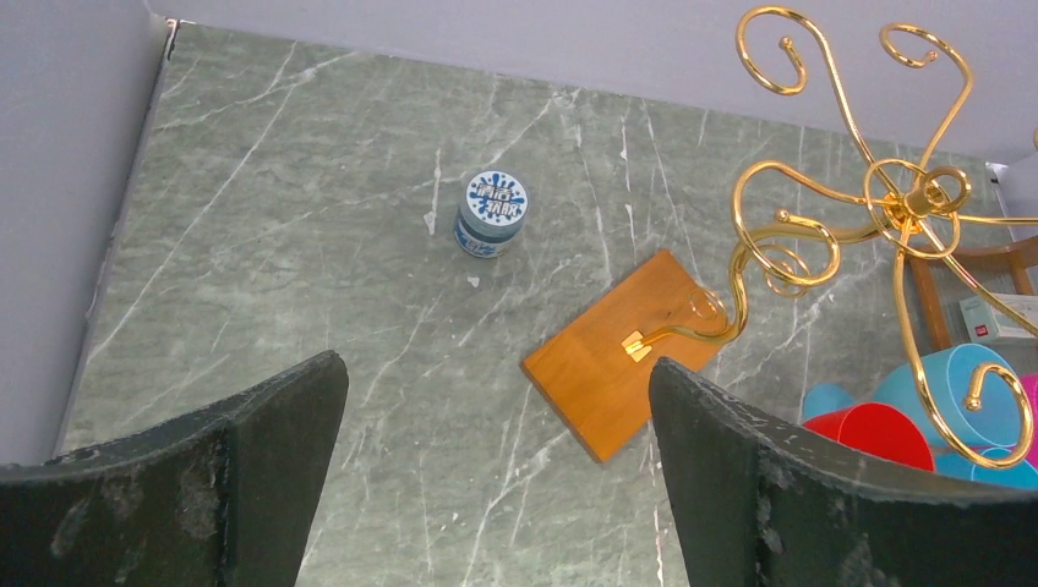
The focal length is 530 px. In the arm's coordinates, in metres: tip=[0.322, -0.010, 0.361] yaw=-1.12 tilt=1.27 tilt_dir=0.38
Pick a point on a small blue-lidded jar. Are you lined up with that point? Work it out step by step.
Small blue-lidded jar: at (491, 210)
Going straight down, the gripper lands at: (417, 456)
Error right in the picture ≈ 0.047 m
Error up in the picture ≈ 0.214 m
Picture right, in the arm's axes = (cos(yaw), sin(yaw)) = (cos(-1.12), sin(-1.12)) = (0.436, -0.900)
Picture up, in the arm's axes = (-sin(yaw), cos(yaw)) = (0.900, 0.436)
Move = error right · picture right + error up · picture up = 0.047 · (0.436, -0.900) + 0.214 · (0.900, 0.436) = (0.213, 0.051) m
Target = tip + move = (0.322, -0.010) + (0.213, 0.051) = (0.535, 0.041) m
Distance to move = √(0.213² + 0.051²) = 0.219 m
Lined up (within 0.02 m)? 0.219 ≥ 0.02, so no
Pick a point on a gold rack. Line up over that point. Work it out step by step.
Gold rack: at (902, 208)
Going straight down, the gripper lands at: (417, 456)
Error right in the picture ≈ 0.209 m
Error up in the picture ≈ 0.099 m
Picture right, in the arm's axes = (cos(yaw), sin(yaw)) = (cos(-1.12), sin(-1.12)) = (0.436, -0.900)
Picture up, in the arm's axes = (-sin(yaw), cos(yaw)) = (0.900, 0.436)
Move = error right · picture right + error up · picture up = 0.209 · (0.436, -0.900) + 0.099 · (0.900, 0.436) = (0.180, -0.145) m
Target = tip + move = (0.322, -0.010) + (0.180, -0.145) = (0.502, -0.155) m
Distance to move = √(0.180² + (-0.145)²) = 0.231 m
Already lined up (within 0.02 m)? 0.231 ≥ 0.02, so no
